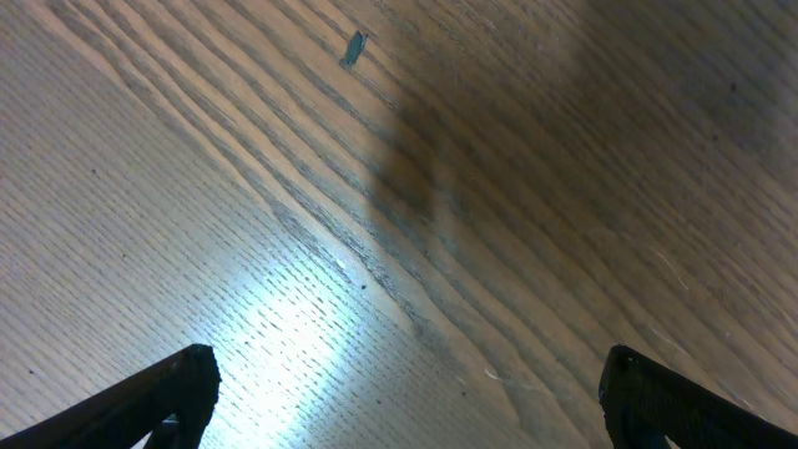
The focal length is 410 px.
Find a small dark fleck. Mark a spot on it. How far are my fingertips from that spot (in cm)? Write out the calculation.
Where the fingertips would meet: at (397, 368), depth ≈ 9.5 cm
Small dark fleck: at (358, 39), depth ≈ 16.3 cm
Ahead = object depth - fingertip depth = 16.3 - 9.5 = 6.8 cm
Right of the fingertips ≈ -1.6 cm
Down from the fingertips ≈ -10.9 cm
Total distance = √(ahead² + right² + down²) = √(6.8² + (-1.6)² + (-10.9)²) = 12.9 cm
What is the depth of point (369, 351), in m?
0.18
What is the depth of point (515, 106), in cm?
16.4
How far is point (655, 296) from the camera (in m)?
0.17
